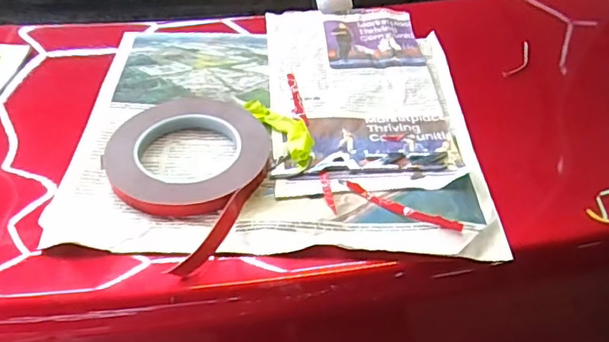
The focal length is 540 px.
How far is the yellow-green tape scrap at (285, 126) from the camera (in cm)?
44.4
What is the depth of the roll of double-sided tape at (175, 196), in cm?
41.1
